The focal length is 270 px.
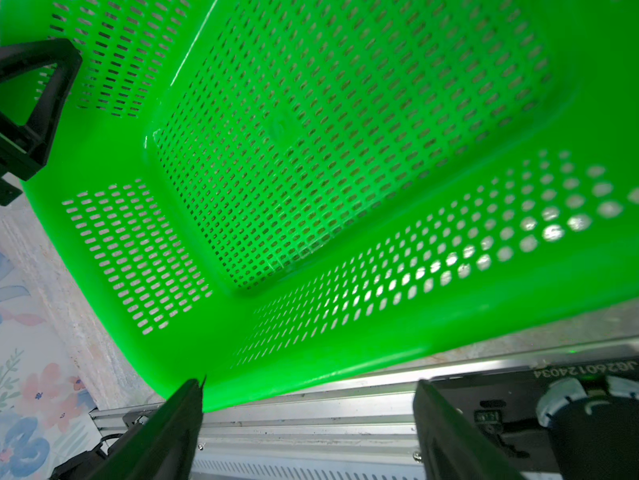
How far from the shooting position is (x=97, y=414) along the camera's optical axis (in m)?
0.618

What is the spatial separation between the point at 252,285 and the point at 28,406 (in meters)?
0.702

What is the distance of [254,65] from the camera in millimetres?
203

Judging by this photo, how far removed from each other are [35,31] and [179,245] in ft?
0.568

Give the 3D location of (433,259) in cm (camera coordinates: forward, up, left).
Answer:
(12.7, -0.9, -5.3)

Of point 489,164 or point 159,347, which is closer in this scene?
point 489,164

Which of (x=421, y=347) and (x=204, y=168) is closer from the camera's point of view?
(x=421, y=347)

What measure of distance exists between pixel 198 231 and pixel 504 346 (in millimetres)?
283

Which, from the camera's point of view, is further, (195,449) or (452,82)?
(452,82)

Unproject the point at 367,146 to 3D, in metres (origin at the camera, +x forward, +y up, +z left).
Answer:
(0.187, 0.061, -0.033)

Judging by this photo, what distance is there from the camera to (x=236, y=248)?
266mm

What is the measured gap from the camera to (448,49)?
0.503 ft

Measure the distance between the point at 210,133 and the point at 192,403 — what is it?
220mm

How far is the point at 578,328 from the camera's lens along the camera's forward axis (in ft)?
0.543

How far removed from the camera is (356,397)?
0.843 feet

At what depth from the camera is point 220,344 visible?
247mm

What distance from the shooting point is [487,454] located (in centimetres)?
6.4
